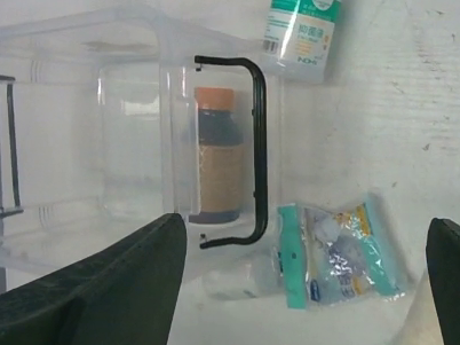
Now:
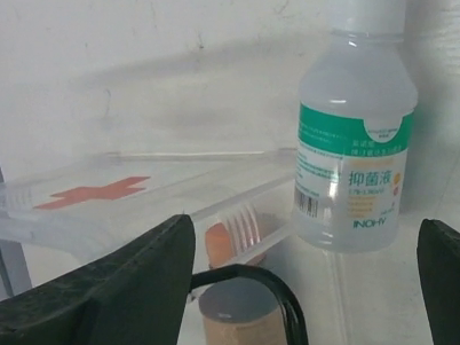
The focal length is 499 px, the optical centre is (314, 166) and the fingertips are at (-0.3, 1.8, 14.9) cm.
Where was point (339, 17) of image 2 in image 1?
out of view
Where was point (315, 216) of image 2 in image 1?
[274, 53]
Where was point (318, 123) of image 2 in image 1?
out of view
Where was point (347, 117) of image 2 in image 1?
out of view
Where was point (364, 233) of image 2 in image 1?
[303, 67]
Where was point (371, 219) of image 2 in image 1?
[308, 58]
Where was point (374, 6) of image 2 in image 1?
out of view
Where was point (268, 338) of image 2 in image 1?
[232, 161]
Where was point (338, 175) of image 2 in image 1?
[292, 25]
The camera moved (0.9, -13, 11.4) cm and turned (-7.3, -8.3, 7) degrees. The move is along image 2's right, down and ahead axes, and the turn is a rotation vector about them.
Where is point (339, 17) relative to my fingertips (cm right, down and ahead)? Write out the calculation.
Same point in image 1: out of view, so can't triangulate
Depth by eye ≈ 17.5 cm
Right of the camera = (x - centre x) · depth / focal length = (339 - 314) · 17.5 / 499 = 0.9 cm
Down from the camera = (y - centre y) · depth / focal length = (17 - 166) · 17.5 / 499 = -5.2 cm
From the fingertips = (right, down, depth) - fingertips = (0.9, -5.2, 17.5) - (-0.3, 1.8, 14.9) = (1.2, -7.0, 2.6) cm
Would the fingertips close on that exact spot? no
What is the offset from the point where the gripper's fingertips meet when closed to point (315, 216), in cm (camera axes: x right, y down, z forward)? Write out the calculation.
Same point in image 1: (274, 53)
Lens distortion: small
Without the rotation = (274, 53) rotated by (7.3, 8.3, -7) degrees = (328, -14)
Parallax in y = -14 - 216 = -230 px
Pixels from centre = -14 - 166 = -180 px
Depth = (focal length · move down - pixels from centre · move ahead) / parallax = (499 · (-13) - (-180) · 11.4) / (-230) = (-6487 - (-2052)) / (-230) = -4435 / (-230) = 19.3 cm
Right of the camera = (x - centre x) · depth / focal length = (315 - 314) · 19.3 / 499 = 0.0 cm
Down from the camera = (y - centre y) · depth / focal length = (216 - 166) · 19.3 / 499 = 1.9 cm
From the fingertips = (right, down, depth) - fingertips = (0.0, 1.9, 19.3) - (-0.3, 1.8, 14.9) = (0.3, 0.1, 4.4) cm
Would the fingertips close on that exact spot? no
